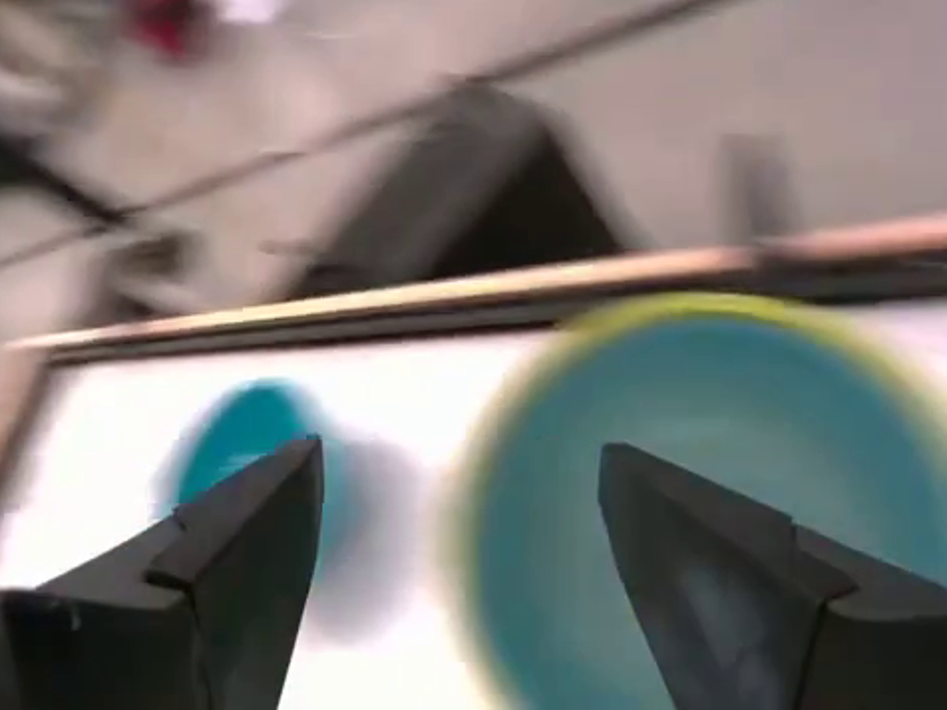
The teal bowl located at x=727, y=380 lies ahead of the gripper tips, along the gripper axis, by 16.7 cm.
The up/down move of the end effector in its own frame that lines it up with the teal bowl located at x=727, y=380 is 5.4 cm down.
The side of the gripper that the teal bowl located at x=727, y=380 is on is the right.
